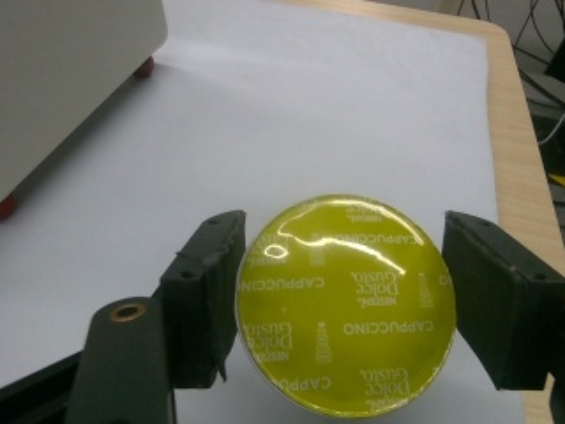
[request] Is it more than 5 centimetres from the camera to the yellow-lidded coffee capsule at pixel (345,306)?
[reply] yes
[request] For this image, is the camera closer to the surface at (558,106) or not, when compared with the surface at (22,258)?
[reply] no
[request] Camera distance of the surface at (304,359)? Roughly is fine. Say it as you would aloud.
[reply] seven centimetres
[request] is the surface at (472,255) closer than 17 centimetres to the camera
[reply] yes
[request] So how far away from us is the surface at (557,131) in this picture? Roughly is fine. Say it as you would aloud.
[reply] one hundred nineteen centimetres
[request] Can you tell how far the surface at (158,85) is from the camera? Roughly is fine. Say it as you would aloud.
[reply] twenty-five centimetres
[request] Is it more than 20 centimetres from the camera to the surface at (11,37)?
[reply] no
